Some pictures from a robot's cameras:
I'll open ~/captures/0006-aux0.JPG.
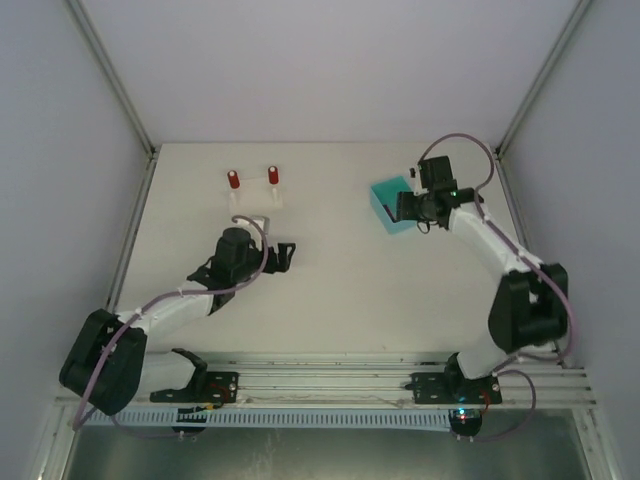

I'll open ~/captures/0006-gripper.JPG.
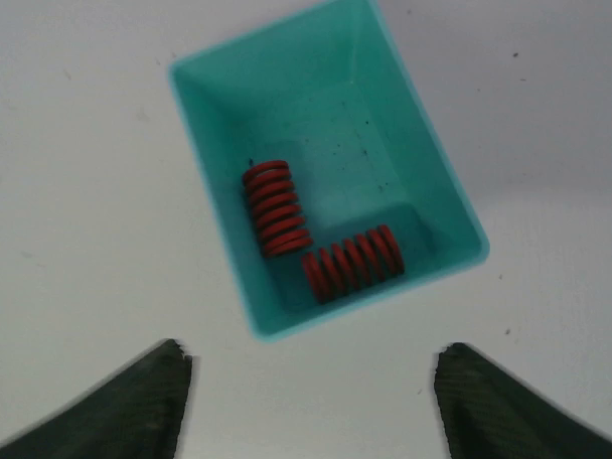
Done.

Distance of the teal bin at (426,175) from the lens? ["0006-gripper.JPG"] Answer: 19.9 cm.
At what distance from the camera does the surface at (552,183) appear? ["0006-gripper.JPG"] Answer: 23.8 cm.
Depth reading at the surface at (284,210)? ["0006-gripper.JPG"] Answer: 21.9 cm.
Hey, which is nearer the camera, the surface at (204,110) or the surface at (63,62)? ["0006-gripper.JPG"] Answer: The surface at (204,110).
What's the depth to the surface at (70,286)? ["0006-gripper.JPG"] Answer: 25.5 cm.
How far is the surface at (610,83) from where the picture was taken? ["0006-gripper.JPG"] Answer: 24.4 cm.
